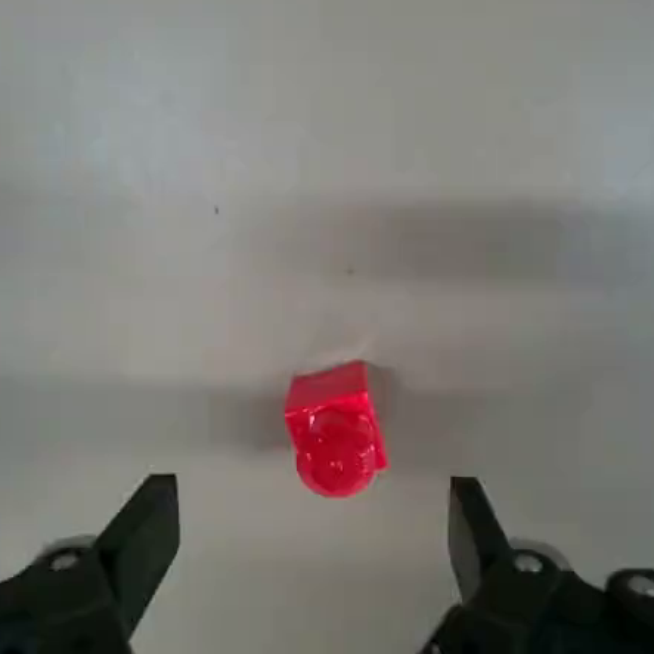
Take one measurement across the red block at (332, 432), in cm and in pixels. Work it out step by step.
Actual size ~ 3.0 cm
Endpoints: (293, 441), (376, 423)
Size in the image = sqrt((376 - 293)**2 + (441 - 423)**2) = 85 px
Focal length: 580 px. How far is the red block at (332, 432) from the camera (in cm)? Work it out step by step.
Distance from the camera = focal length * actual size / size in the image = 580 * 3.0 / 85 = 20.5 cm
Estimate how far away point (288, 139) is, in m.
0.217
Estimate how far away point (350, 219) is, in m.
0.224
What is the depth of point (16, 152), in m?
0.216
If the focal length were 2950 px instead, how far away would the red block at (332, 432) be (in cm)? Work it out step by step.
Distance from the camera = focal length * actual size / size in the image = 2950 * 3.0 / 85 = 104.1 cm
